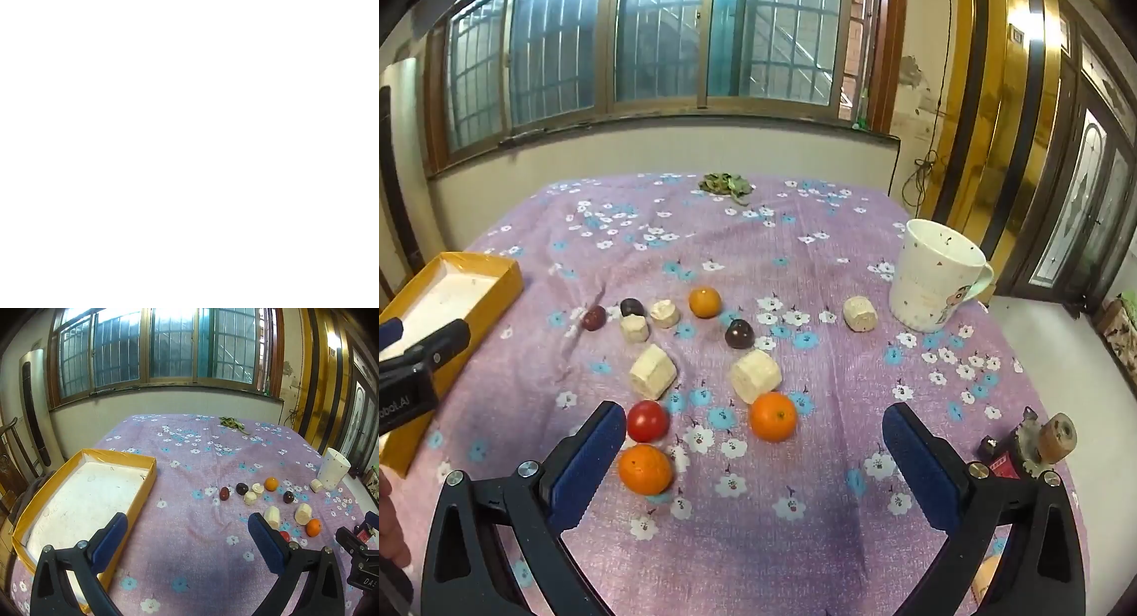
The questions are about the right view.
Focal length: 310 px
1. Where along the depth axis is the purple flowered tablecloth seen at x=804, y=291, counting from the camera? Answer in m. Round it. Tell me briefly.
I'd estimate 0.35 meters.
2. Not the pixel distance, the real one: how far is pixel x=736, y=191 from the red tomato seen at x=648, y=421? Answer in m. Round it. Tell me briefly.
Straight line: 0.49 meters.
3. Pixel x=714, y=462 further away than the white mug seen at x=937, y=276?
No
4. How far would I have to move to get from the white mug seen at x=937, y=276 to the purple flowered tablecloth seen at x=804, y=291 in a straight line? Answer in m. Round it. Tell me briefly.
0.15 meters
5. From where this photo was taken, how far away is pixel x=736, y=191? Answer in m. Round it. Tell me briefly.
Maybe 0.57 meters.
